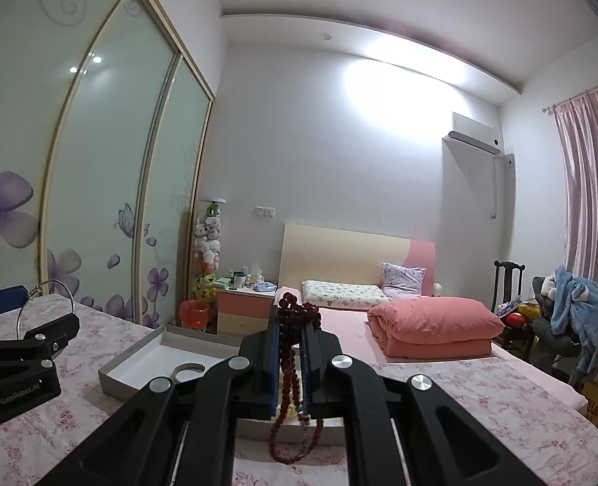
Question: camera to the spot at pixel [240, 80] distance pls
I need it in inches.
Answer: 89.2

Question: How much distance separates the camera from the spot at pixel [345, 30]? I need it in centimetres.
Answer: 190.4

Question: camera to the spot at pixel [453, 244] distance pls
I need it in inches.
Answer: 91.2

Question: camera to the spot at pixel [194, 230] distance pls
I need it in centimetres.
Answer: 210.1

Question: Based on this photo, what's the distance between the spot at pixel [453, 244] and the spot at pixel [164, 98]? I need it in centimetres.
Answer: 284.3

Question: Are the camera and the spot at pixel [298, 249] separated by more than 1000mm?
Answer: Yes

